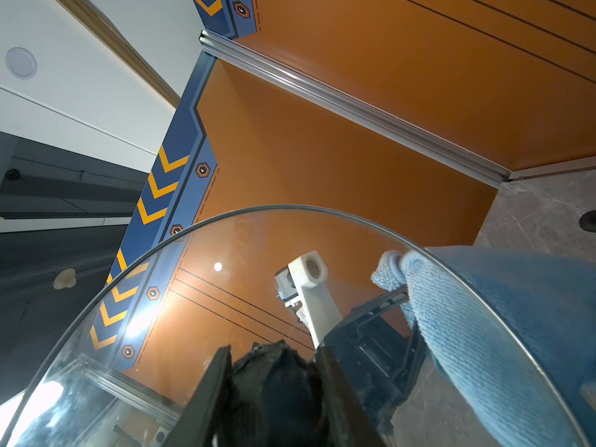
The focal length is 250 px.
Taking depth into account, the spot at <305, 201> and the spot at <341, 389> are 69.7 centimeters apart.
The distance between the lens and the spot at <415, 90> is 59.2 centimeters.
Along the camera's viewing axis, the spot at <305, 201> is 76.2 centimeters out.
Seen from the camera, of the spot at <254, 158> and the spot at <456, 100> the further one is the spot at <254, 158>.
